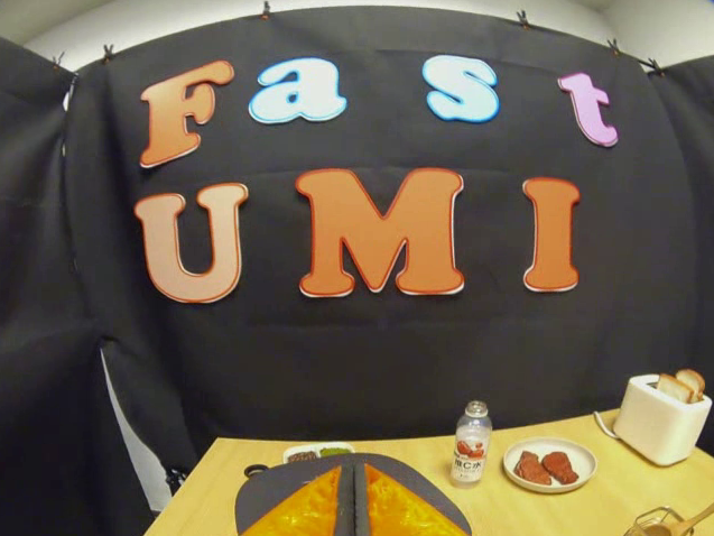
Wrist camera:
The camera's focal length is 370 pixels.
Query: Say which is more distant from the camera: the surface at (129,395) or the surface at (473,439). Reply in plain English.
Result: The surface at (129,395) is the farther one.
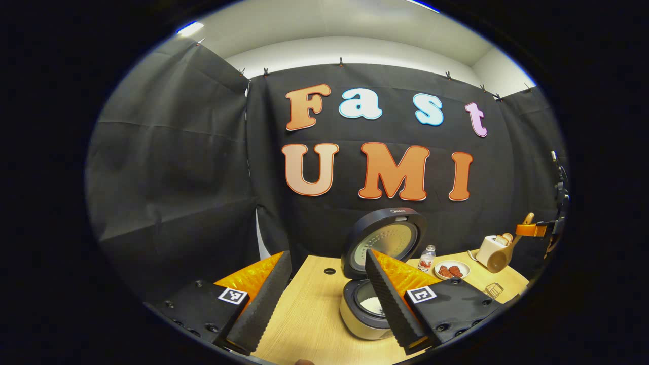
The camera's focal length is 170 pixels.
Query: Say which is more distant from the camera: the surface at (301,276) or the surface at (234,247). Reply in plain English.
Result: The surface at (234,247) is the farther one.
